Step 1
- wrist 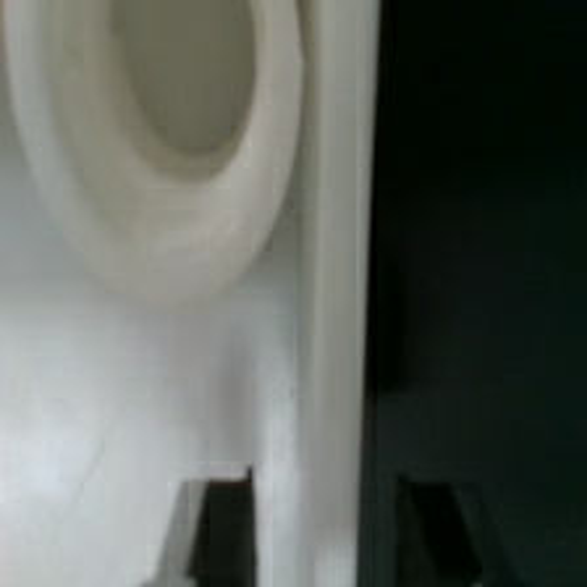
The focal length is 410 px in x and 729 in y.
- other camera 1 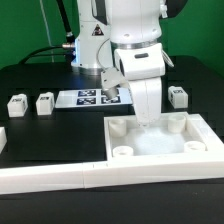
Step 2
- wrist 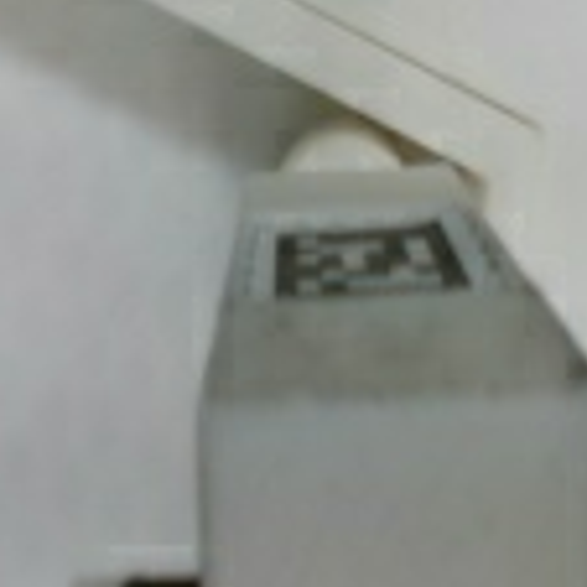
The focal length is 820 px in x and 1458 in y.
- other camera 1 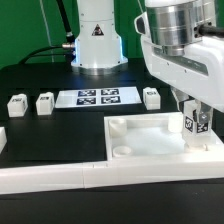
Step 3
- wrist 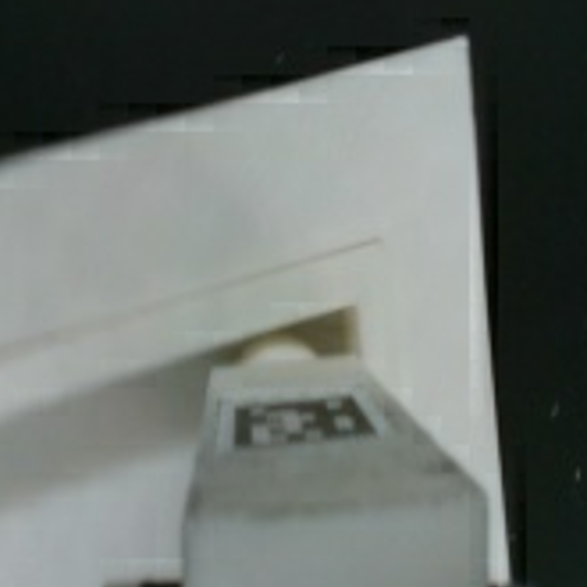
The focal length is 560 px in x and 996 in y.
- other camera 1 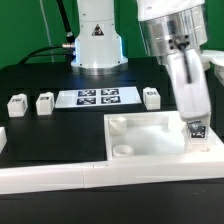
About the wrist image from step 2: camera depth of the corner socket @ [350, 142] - 13.6 centimeters
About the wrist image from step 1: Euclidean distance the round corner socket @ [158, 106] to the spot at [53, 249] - 2.8 centimeters
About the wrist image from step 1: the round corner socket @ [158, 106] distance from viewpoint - 8.0 centimeters
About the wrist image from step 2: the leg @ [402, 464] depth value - 5.8 centimeters
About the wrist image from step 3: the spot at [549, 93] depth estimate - 14.6 centimeters
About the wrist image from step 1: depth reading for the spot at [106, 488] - 9.9 centimeters
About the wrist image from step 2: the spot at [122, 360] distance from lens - 16.5 centimeters
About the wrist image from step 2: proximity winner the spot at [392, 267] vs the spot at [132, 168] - the spot at [392, 267]
